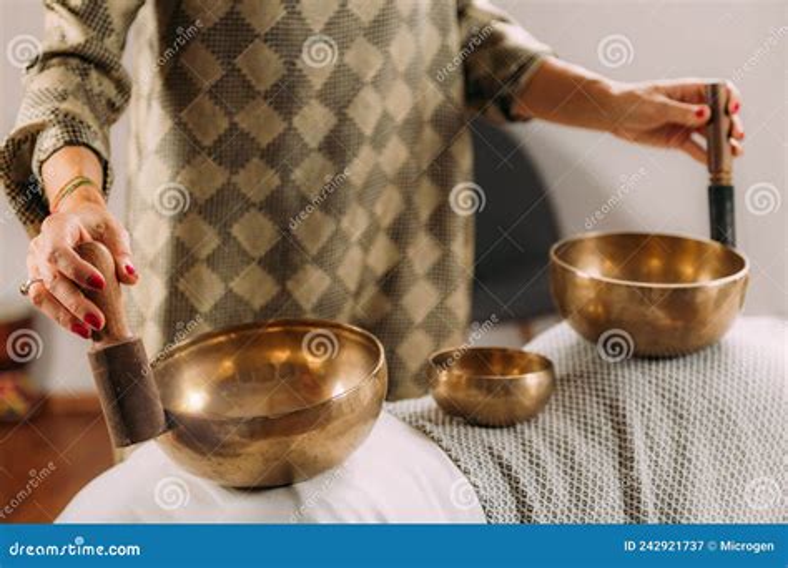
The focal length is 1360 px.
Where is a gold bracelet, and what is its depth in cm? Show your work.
Pixel: (72, 190)
Endpoints: (50, 208), (88, 178)
Apparent span = sqrt((88 - 50)^2 + (208 - 178)^2) = 48 px
Actual span ≈ 5.0 cm
Distance = focal length * actual span / apparent span = 1360 * 5.0 / 48 = 141.7 cm
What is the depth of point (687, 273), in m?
1.699
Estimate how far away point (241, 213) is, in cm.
178.0
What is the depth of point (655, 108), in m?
1.687
